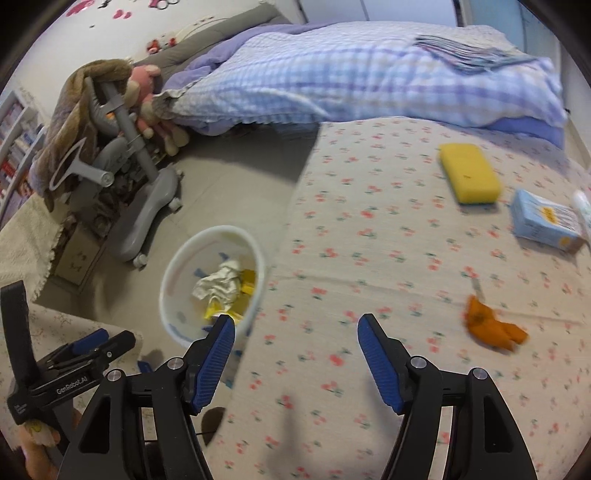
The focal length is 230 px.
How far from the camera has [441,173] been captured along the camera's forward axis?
0.769ft

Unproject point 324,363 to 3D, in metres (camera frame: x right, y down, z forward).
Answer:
(0.024, 0.092, 0.187)

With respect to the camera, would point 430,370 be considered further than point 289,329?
No

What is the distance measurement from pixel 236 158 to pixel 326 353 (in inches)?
41.60

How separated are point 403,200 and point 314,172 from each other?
0.465 feet

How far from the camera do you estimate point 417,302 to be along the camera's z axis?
0.182m

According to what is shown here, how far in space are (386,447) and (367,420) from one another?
0.033m

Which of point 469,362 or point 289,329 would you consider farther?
point 289,329

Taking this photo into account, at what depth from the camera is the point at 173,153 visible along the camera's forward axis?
125.2 centimetres

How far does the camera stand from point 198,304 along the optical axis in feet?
1.251

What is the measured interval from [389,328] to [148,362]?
32.27 inches

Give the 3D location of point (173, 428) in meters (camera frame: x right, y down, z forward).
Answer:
(-0.035, 0.047, 0.044)

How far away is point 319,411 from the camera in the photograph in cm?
16.6

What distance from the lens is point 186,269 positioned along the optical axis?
1.159ft

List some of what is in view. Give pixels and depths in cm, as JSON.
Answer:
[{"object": "bed", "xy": [369, 74], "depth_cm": 32.7}]

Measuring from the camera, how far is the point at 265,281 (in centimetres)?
26.4

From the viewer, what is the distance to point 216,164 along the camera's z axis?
1.053 metres

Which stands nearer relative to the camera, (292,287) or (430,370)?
(430,370)
